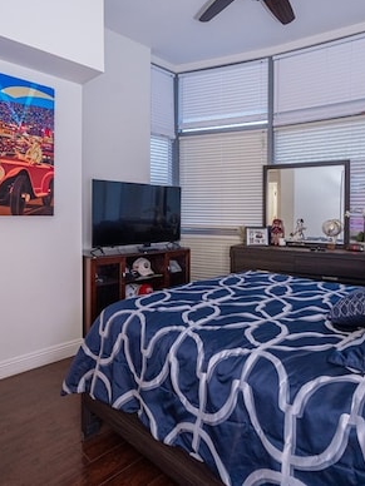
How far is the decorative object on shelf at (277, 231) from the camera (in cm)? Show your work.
Edge pixels: (277, 218), (277, 245)
Actual span ~ 31.4 cm
Apparent span = 245 - 218 = 27 px
Focal length ~ 340 px
Distance from the camera = focal length * actual span / apparent span = 340 * 31.4 / 27 = 395.4 cm
